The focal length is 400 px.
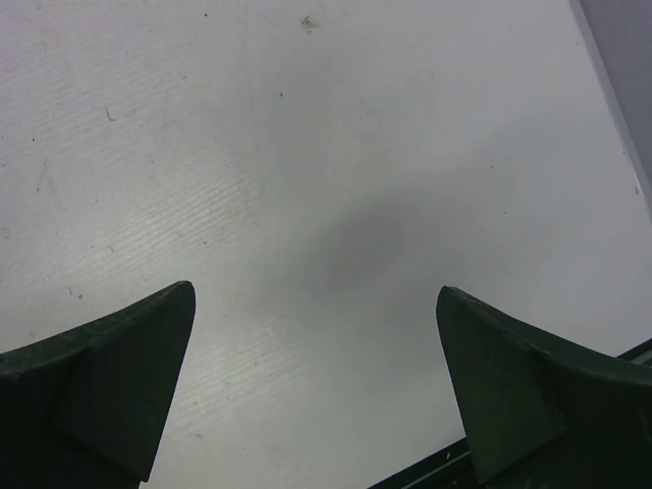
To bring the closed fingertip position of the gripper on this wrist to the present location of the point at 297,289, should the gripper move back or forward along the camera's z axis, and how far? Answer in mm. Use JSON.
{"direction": "forward", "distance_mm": 126}

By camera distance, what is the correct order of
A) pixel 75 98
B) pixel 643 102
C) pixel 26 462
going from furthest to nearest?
pixel 643 102, pixel 75 98, pixel 26 462

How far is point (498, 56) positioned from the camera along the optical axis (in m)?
0.28

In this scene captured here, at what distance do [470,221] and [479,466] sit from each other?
202mm

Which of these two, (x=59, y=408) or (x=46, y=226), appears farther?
(x=46, y=226)

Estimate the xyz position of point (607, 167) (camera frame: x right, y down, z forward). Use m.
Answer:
(0.210, -0.056, 0.294)

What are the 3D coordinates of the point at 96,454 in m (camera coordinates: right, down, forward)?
(-0.050, 0.046, 0.086)

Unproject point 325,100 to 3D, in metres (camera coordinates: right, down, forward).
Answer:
(0.001, -0.096, 0.269)

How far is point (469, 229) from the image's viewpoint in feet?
0.94

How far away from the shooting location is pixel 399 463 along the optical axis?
0.956 feet

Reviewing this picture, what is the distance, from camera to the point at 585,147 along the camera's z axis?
0.955 ft

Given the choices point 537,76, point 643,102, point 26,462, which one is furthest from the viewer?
point 643,102

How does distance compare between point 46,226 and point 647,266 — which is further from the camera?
point 647,266

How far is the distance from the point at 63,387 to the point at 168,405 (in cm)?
5.6

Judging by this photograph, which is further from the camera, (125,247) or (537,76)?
(537,76)

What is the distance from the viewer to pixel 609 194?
29.5cm

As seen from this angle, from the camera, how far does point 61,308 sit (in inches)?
10.21

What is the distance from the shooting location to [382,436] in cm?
28.8

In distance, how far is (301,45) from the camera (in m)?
0.27

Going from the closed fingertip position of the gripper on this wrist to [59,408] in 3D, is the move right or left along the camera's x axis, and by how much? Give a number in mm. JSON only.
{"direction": "left", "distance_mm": 47}

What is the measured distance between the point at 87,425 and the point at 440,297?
4.50 inches

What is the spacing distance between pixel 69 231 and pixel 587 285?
36.7 centimetres

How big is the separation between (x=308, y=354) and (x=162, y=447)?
0.387 ft

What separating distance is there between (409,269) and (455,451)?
14.2cm

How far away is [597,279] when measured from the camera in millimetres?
298

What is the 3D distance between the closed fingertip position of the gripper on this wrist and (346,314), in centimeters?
13.5

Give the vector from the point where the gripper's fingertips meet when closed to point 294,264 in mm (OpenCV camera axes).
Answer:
(-17, -4, 125)
